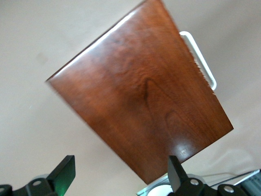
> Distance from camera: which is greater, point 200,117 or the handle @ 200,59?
handle @ 200,59
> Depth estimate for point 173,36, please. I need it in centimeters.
29.5
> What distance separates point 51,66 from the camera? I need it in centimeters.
48.9
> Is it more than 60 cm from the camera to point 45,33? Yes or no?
No
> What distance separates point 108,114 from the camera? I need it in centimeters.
33.1
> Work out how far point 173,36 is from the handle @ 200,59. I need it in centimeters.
26.8
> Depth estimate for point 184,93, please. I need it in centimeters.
33.3
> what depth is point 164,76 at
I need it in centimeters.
31.7
